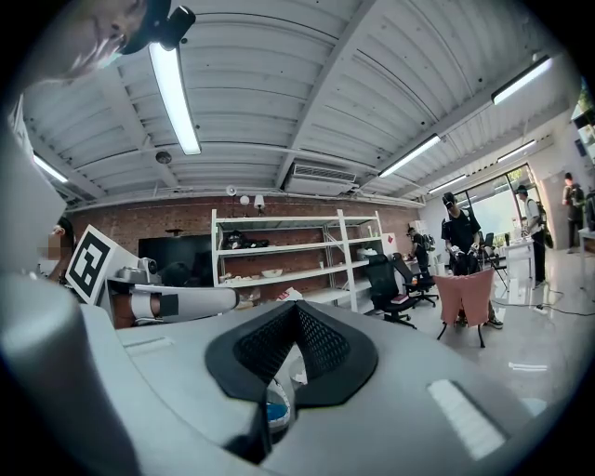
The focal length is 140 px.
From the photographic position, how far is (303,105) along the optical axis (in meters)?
1.259

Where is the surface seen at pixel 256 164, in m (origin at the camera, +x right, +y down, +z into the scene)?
(-0.707, -1.203, 2.199)

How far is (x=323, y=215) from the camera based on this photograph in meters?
3.022

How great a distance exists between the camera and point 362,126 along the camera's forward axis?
158.4cm

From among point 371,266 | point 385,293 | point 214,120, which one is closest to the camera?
point 214,120

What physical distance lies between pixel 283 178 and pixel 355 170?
5.092 ft

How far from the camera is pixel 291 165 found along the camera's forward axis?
2215 millimetres

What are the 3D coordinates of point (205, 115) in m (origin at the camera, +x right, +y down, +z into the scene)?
(-1.041, -1.351, 1.136)

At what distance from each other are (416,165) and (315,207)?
101.49 inches

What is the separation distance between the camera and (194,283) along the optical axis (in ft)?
5.188

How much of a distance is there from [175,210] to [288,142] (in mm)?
2264

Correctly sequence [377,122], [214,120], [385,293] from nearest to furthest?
[214,120] → [377,122] → [385,293]

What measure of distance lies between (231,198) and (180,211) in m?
0.973

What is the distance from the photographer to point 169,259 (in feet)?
4.956

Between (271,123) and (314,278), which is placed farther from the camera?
(314,278)

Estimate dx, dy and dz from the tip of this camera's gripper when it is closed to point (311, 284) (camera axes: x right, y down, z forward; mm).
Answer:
(277, 901, 2451)

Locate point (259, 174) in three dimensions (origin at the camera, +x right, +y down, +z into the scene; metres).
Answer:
(-0.716, -1.144, 2.500)

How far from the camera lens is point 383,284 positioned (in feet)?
6.440

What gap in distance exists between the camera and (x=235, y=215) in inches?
94.25

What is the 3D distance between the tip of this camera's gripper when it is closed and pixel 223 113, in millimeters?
1968

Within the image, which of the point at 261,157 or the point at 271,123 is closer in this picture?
the point at 271,123

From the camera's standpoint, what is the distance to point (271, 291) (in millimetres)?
2290

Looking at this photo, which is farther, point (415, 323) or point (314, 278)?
point (314, 278)

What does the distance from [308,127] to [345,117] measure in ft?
1.830

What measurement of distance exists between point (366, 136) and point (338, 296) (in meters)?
2.514

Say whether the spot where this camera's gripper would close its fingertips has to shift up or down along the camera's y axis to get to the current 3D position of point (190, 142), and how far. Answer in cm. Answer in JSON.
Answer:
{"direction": "up", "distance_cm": 100.2}

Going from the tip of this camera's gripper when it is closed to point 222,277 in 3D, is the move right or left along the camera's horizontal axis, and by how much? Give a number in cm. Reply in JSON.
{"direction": "left", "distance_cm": 95.0}
